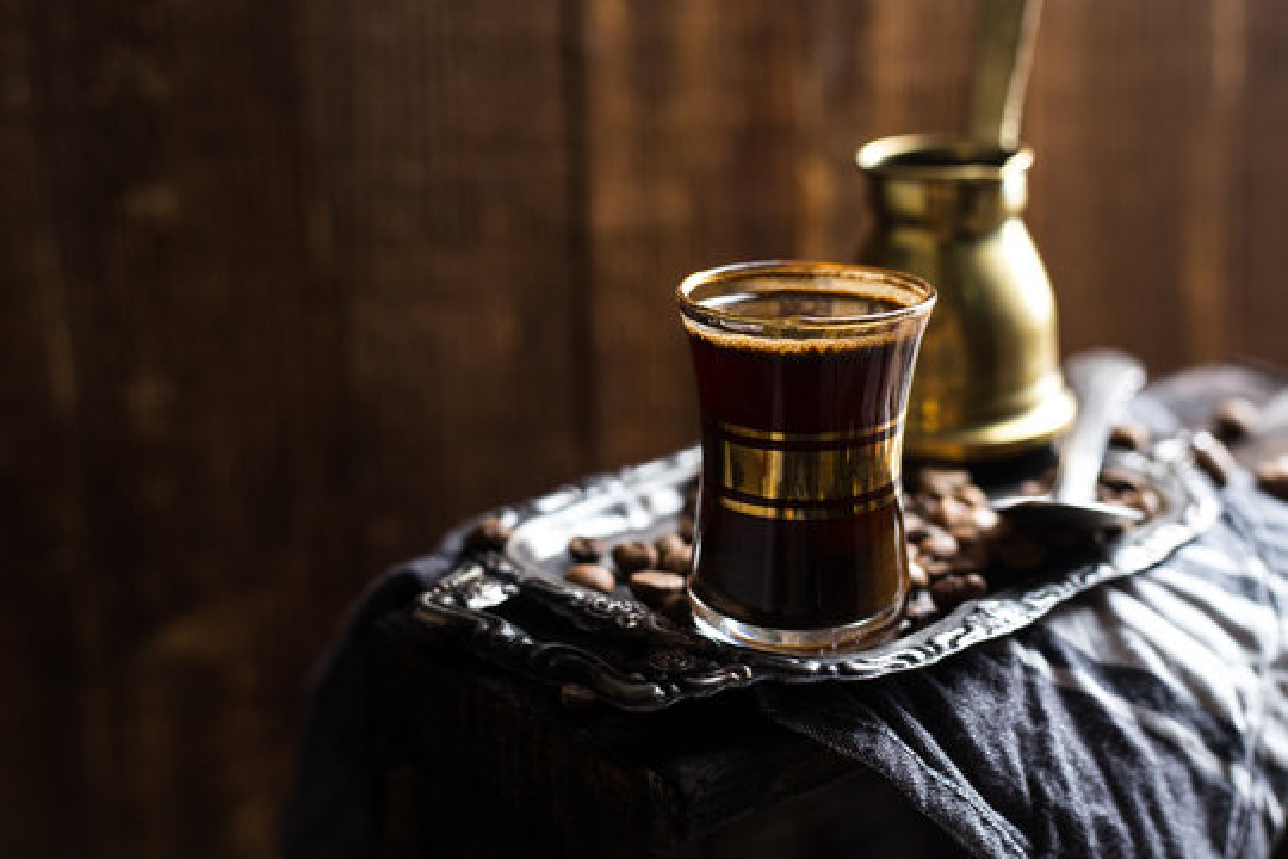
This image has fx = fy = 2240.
Operator: What is the real-world size of the dark coffee in glass at (802,449) at its longest? Round it.
Robot: about 3 in
Operator: whats closer to the camera the brass coffee pot at (976,294) or the dark coffee in glass at (802,449)
Robot: the dark coffee in glass
Operator: Need to know how long the glass rim at (805,280) is before moving on. Round it.
Robot: about 2 in
Operator: Say the depth of the ornate silver tray at (680,654). Round it.
Robot: about 18 in
Operator: The metal spoon at (1084,449): how wide? Round it.
Robot: about 1 in
